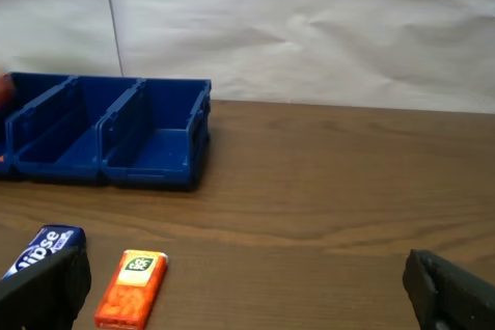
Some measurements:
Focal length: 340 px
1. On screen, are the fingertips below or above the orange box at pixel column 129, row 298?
above
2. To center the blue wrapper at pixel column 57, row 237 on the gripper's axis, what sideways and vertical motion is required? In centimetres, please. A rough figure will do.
17 cm left and 13 cm down
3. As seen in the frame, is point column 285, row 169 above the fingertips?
yes
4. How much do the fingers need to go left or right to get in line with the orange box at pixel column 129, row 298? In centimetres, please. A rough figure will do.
9 cm left
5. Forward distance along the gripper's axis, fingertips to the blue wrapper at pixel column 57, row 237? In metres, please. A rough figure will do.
around 0.14 m
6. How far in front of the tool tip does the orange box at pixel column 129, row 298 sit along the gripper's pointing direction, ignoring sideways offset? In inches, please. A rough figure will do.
around 4 in
